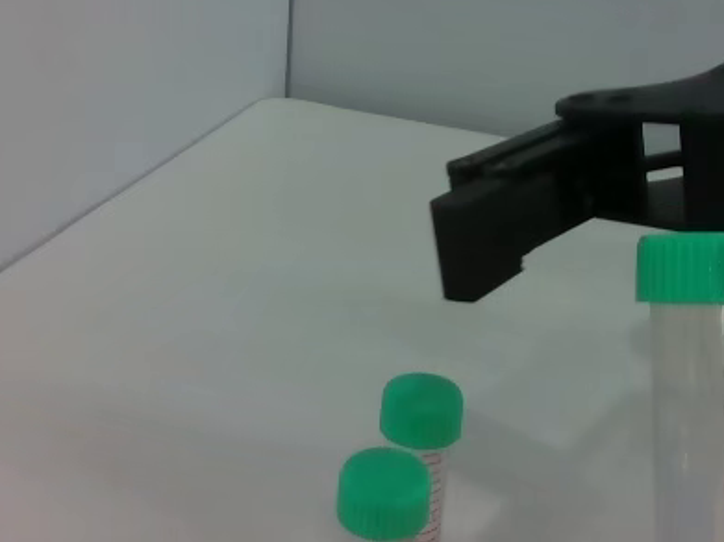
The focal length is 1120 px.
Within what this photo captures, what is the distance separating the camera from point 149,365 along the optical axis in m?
0.506

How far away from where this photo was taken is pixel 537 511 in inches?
17.13

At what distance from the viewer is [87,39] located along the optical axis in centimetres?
59.3

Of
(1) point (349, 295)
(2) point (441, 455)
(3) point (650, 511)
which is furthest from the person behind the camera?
(1) point (349, 295)

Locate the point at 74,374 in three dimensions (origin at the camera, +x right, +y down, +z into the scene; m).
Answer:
(-0.123, 0.044, 0.496)

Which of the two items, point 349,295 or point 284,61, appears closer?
point 349,295

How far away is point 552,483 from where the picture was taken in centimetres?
45.2

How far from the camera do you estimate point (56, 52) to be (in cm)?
56.8

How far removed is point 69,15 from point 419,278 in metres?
0.222

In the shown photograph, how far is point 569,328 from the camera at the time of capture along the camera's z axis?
0.567 metres

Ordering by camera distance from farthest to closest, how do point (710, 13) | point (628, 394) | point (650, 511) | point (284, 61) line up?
point (284, 61)
point (710, 13)
point (628, 394)
point (650, 511)

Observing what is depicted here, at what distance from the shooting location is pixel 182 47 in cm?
69.5

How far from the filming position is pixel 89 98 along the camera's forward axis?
0.610m

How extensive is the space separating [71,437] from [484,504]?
0.164 metres

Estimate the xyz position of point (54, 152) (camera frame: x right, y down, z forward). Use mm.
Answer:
(-157, -61, 590)

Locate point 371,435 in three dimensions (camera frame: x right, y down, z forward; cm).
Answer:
(0.4, 6.8, 47.1)

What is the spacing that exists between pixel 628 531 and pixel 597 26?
0.443 m

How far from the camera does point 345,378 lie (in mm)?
508

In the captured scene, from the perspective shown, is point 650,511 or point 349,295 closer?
point 650,511

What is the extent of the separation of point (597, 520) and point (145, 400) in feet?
0.628

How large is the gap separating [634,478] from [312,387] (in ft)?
0.469

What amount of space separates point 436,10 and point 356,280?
0.292 meters

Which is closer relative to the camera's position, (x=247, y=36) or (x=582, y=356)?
(x=582, y=356)
